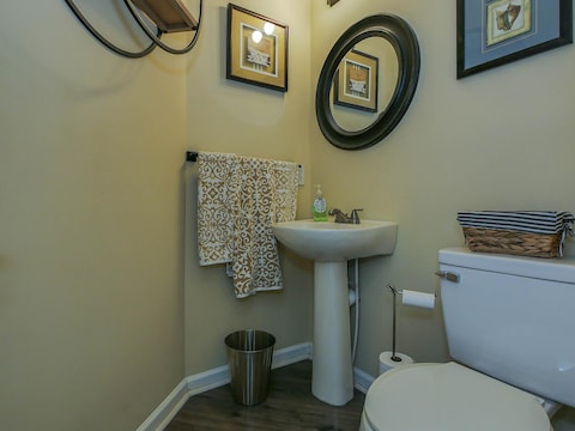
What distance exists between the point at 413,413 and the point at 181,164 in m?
1.25

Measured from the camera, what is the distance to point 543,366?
88cm

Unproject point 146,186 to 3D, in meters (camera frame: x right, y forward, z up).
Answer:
(-0.54, 1.17, 0.11)

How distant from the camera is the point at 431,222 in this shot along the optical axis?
1332 mm

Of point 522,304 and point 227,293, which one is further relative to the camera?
point 227,293

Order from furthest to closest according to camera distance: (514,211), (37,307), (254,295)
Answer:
(254,295), (514,211), (37,307)

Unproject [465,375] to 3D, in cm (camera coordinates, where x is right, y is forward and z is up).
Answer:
(49, 92, -45)

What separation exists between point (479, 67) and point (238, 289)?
4.37 feet

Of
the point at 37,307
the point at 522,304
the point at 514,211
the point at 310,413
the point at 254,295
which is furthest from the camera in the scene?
the point at 254,295

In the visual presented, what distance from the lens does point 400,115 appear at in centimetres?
144

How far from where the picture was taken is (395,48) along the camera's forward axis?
1.46 metres

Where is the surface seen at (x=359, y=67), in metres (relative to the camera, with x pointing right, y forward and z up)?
(0.36, 1.65, 0.76)

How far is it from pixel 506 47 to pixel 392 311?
3.64 ft

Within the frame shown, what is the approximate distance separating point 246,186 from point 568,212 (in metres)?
1.19

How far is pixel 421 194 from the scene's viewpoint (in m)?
1.37

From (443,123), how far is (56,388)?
1.56 m

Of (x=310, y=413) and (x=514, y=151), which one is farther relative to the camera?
(x=310, y=413)

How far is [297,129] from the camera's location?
6.27 ft

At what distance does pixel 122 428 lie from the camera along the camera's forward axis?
1045 mm

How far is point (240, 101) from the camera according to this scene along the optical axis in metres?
1.67

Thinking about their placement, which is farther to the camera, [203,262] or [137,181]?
[203,262]

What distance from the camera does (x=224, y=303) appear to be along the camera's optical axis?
5.31 ft

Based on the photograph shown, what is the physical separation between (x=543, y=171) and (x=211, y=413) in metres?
1.57
